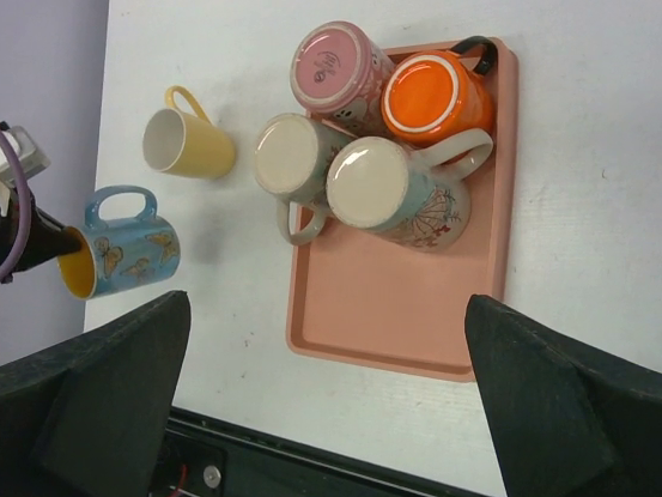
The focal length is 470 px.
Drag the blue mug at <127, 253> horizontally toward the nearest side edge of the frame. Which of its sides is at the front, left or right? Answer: left
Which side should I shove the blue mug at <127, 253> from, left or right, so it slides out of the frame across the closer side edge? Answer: right
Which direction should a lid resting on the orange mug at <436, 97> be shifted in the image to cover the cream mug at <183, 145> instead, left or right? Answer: left
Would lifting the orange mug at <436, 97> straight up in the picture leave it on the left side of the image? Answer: no
